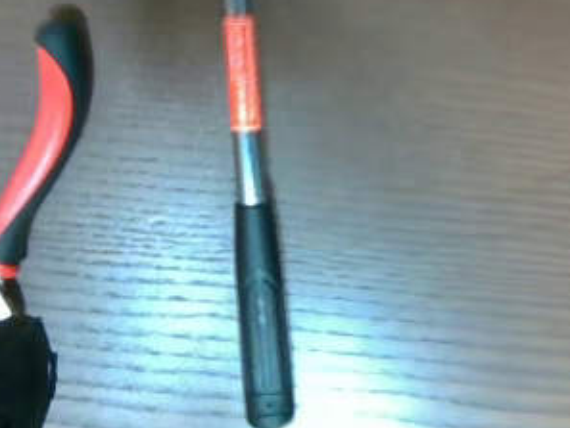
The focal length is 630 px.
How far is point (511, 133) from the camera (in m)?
0.222
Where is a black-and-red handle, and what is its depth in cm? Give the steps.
Position in the image: (66, 48)
Edge pixels: (8, 276), (79, 9)
Apparent size = √((79 - 8)² + (276 - 9)²) = 276 px
Real size ≈ 8.7 cm
Depth = focal length · real size / apparent size = 630 · 8.7 / 276 = 19.9 cm
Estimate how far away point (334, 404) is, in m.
0.229
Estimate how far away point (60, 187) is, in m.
0.202
